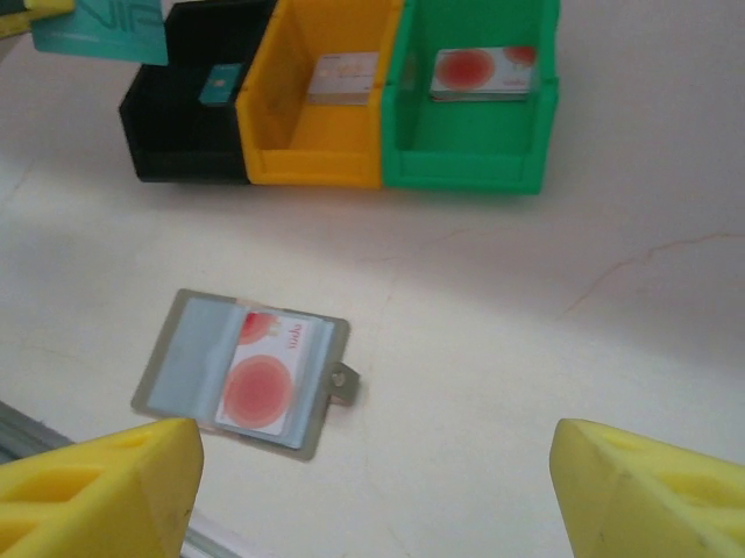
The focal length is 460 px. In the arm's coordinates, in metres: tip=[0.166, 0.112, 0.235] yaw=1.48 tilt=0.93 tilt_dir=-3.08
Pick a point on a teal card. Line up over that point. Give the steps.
Teal card: at (106, 33)
Going straight down, the gripper lands at: (445, 479)
Offset right in the picture ≈ -0.211 m
Offset up in the picture ≈ 0.286 m
Picture right, in the arm's axes = (cos(yaw), sin(yaw)) = (cos(1.48), sin(1.48)) = (0.091, 0.996)
Picture up, in the arm's axes = (-sin(yaw), cos(yaw)) = (-0.996, 0.091)
Move = offset right × picture right + offset up × picture up = -0.211 × (0.091, 0.996) + 0.286 × (-0.996, 0.091) = (-0.304, -0.184) m
New position = tip + move = (0.166, 0.112) + (-0.304, -0.184) = (-0.138, -0.072) m
Length of the move = √((-0.304)² + (-0.184)²) = 0.355 m
Lined up before the move (within 0.02 m)? 0.355 ≥ 0.02, so no
